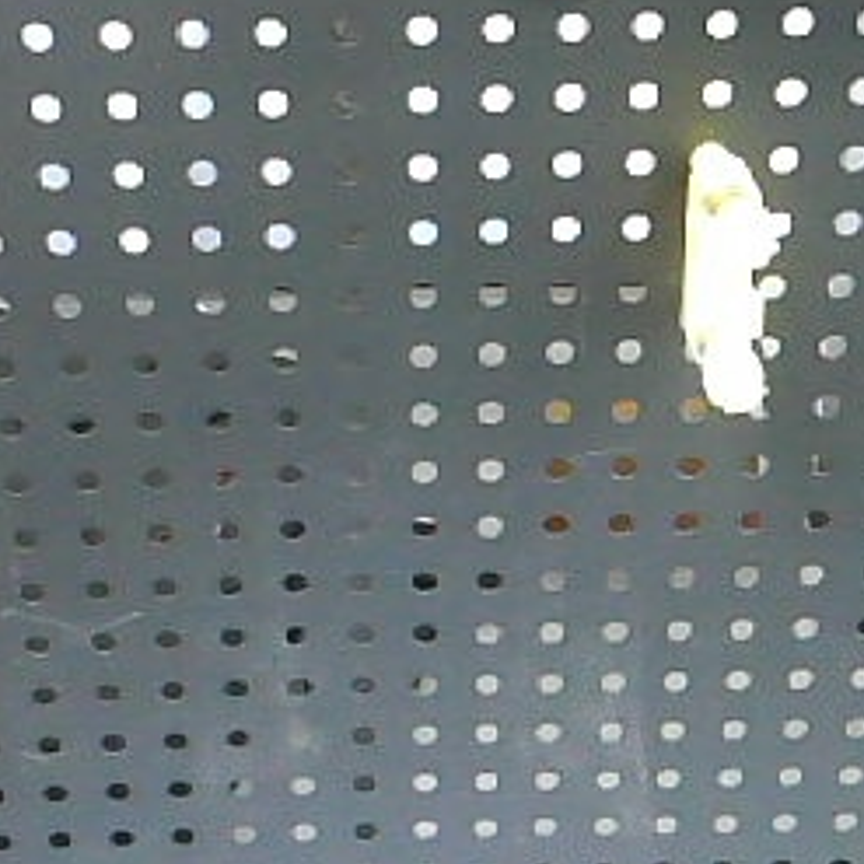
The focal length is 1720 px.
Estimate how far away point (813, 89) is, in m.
0.367
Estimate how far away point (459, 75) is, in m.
0.364
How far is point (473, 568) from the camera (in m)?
0.420
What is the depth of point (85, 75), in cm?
35.8
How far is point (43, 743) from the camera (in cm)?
43.8
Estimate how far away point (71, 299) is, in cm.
38.1
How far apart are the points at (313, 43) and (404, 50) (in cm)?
1.9
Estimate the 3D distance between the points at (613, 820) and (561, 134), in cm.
19.4
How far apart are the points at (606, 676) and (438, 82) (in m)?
0.163
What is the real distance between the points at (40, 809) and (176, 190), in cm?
18.1
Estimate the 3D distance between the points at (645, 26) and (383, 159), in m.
0.063
